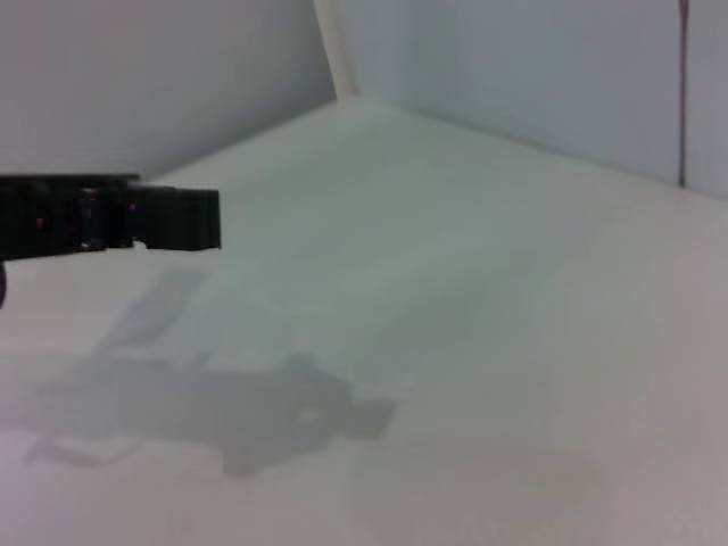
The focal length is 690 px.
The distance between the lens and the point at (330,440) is 34.2 cm.
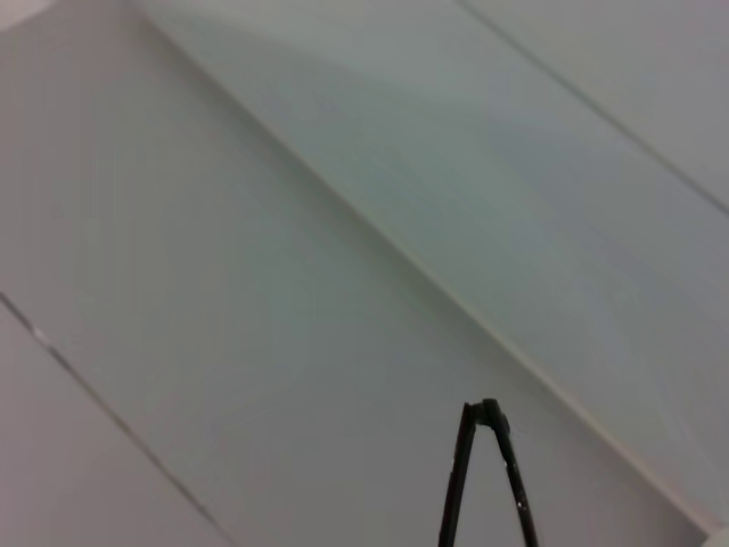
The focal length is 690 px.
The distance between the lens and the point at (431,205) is 69.9 cm.
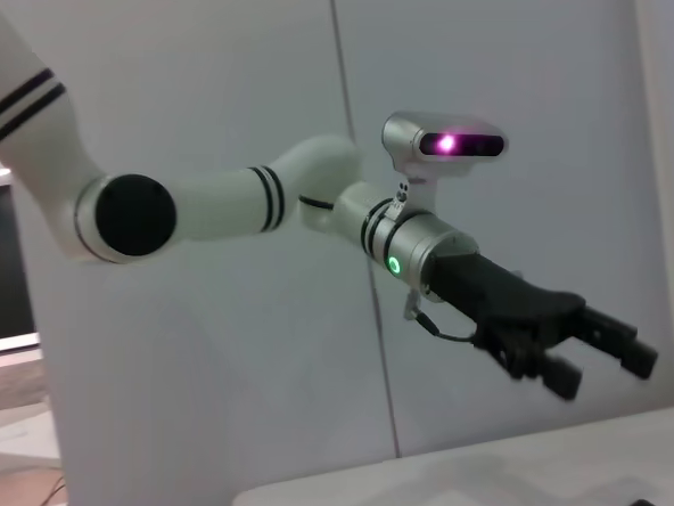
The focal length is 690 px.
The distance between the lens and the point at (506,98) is 80.6 cm.
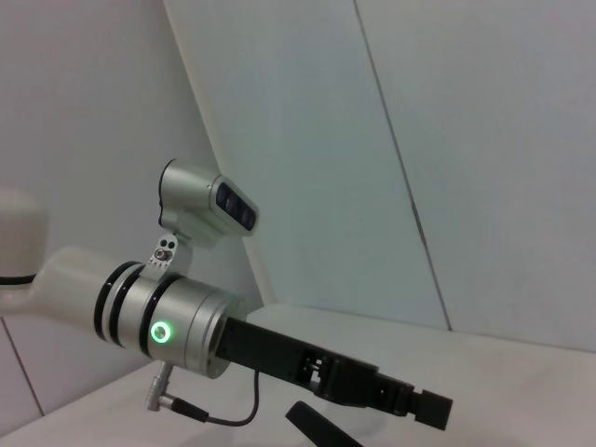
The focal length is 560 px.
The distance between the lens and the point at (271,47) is 69.9 cm.
